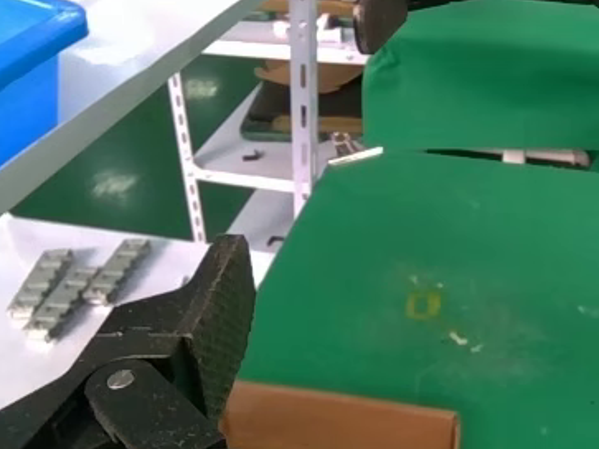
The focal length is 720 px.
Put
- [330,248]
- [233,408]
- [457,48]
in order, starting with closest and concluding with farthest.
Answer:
[233,408]
[330,248]
[457,48]

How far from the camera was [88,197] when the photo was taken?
7.686 feet

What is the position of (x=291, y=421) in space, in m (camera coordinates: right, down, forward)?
(-0.004, 0.147, 0.547)

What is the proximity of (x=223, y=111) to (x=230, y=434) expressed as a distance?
2.289m

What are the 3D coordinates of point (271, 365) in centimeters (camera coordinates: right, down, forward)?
(-2.1, 12.1, 63.2)

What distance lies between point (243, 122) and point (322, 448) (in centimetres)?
160.5

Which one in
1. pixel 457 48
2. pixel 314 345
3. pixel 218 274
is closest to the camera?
pixel 218 274

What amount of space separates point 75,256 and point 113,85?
0.581m

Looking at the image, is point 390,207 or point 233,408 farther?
point 390,207

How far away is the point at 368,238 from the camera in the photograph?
0.778 metres

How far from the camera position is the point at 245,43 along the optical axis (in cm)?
160.8

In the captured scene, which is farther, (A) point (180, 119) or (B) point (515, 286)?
(A) point (180, 119)

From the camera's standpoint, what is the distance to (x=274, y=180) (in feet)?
5.964

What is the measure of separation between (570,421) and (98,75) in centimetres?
43.2

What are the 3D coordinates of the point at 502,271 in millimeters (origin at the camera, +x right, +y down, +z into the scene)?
(210, 49, 720)

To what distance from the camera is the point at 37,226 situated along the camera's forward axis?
1.054 meters

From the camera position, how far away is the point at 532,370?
0.605 metres

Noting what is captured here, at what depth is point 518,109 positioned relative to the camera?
4.422 feet

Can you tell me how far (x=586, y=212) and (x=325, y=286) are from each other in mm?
325

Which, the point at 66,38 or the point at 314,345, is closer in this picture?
the point at 66,38

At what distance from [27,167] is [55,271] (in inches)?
23.19

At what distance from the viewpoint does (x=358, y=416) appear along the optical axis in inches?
20.71

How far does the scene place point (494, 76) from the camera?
133.0 cm
